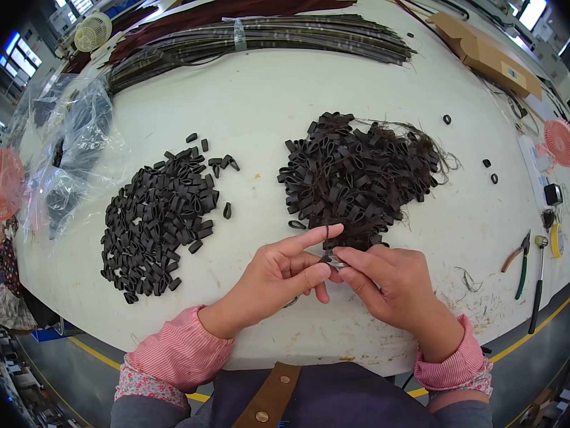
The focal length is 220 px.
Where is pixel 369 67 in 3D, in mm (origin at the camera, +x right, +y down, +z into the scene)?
(177, -324, 372)

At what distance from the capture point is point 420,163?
10.94 inches

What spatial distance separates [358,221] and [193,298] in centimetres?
25.4

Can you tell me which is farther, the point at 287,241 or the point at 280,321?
the point at 280,321

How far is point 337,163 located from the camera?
291 millimetres

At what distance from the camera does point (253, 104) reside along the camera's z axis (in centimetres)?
36.2

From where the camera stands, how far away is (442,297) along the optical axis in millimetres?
255

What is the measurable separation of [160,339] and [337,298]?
0.774 ft

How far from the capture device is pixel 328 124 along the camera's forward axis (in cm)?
31.7

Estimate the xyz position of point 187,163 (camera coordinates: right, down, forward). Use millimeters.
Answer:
(-162, -84, 330)

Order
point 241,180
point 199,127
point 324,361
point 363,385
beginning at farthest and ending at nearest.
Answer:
point 199,127 > point 241,180 > point 324,361 > point 363,385

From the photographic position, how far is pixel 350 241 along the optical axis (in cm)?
26.4

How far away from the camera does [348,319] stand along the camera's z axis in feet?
0.860

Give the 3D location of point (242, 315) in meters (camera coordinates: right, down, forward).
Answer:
(-0.043, 0.099, 0.197)

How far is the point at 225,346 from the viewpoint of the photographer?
21.7 centimetres

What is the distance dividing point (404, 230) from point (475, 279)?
0.592ft

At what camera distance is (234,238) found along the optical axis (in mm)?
300

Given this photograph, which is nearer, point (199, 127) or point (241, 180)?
point (241, 180)

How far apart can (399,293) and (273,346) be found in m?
0.183

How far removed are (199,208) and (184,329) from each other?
0.166 m

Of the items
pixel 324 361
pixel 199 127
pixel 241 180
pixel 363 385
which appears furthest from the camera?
pixel 199 127

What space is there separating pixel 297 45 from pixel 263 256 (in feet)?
1.511

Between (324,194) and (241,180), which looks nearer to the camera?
(324,194)
